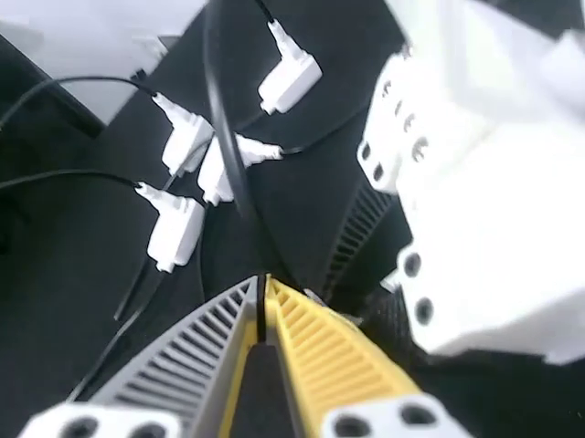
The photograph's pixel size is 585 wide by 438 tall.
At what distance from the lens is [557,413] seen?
173 mm

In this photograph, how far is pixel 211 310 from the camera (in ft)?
0.350

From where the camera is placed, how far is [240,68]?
39.9cm

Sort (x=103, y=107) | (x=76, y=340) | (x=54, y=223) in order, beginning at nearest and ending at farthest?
(x=76, y=340)
(x=54, y=223)
(x=103, y=107)

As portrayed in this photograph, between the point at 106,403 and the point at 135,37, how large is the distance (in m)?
1.173

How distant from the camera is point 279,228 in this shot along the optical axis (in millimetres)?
284

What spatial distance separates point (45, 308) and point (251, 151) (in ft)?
0.744

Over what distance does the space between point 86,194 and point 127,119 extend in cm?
9.4

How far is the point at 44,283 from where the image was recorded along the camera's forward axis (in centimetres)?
37.7

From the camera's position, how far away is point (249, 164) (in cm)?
32.8

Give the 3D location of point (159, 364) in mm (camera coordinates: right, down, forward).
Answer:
(-25, 31, 86)

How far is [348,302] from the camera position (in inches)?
5.42

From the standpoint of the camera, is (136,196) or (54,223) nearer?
(136,196)

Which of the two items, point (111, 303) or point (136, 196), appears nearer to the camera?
point (111, 303)

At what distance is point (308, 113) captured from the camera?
328 millimetres

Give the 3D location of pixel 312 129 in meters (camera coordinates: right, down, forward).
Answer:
(0.022, -0.065, 0.317)

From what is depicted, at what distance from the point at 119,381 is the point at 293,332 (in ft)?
0.126

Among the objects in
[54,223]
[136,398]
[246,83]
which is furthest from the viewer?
[54,223]

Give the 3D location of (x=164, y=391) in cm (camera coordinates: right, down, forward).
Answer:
(-2.3, 3.4, 8.0)

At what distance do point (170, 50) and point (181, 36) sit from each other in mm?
21

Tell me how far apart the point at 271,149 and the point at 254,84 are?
4.01 inches

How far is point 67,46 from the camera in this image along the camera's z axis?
1.108 m

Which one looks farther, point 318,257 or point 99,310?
point 99,310
